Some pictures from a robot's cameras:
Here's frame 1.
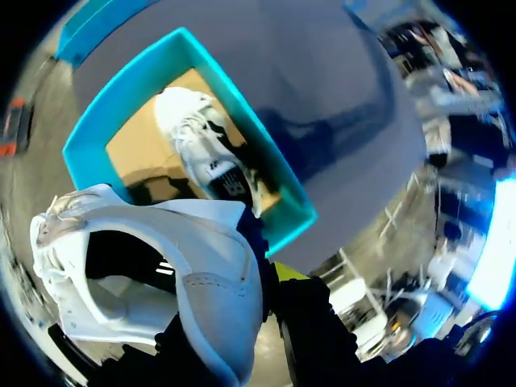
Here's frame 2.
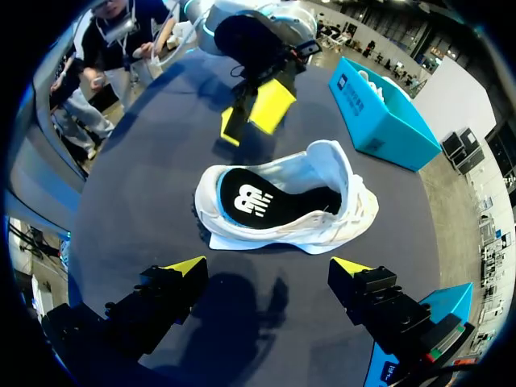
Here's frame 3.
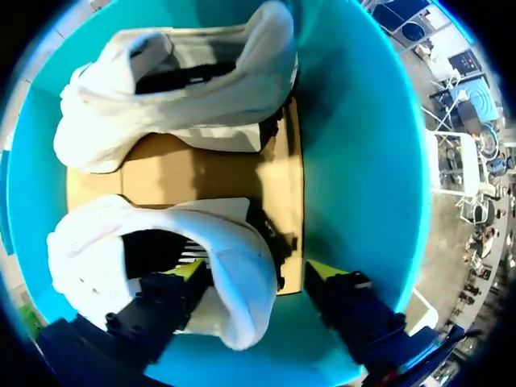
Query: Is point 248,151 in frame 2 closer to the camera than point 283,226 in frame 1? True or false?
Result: false
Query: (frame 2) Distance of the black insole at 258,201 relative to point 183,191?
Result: approx. 15.3 centimeters
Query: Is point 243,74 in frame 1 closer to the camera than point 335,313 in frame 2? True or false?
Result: false
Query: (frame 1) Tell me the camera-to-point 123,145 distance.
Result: approx. 28.2 centimeters
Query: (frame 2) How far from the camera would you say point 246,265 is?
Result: approx. 23.0 centimeters
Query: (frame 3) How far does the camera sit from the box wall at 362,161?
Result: approx. 8.4 centimeters
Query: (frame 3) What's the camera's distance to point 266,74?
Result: approx. 7.4 centimeters
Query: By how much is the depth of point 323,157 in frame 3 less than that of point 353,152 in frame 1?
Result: 24.0 centimeters
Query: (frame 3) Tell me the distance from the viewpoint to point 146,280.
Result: approx. 6.2 centimeters
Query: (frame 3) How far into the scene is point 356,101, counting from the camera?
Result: approx. 7.8 centimeters
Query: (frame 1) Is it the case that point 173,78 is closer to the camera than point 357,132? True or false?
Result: true
